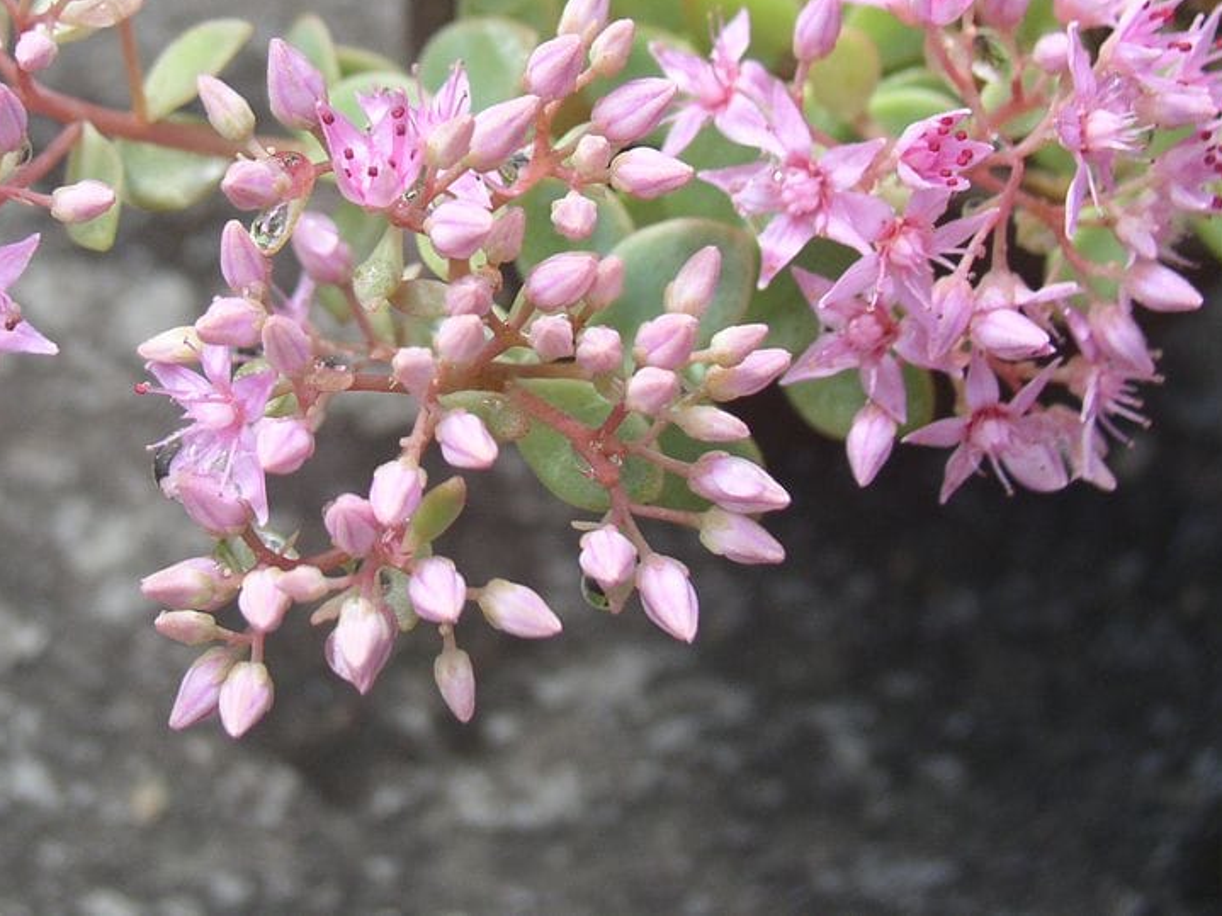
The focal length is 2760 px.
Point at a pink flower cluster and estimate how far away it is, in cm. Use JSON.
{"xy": [442, 373], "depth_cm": 16.3}
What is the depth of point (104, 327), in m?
0.26
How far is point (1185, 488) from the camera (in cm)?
24.6
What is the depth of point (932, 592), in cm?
24.4
